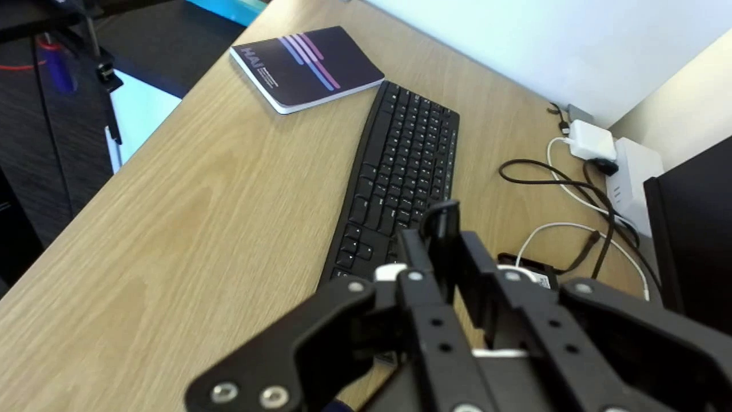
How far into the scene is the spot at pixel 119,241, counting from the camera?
Approx. 41.0 cm.
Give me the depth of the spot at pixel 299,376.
Approx. 9.0 cm.
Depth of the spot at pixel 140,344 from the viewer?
Approx. 37.1 cm.
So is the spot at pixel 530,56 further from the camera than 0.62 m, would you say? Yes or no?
Yes.
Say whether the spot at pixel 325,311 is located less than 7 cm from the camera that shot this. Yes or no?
No.
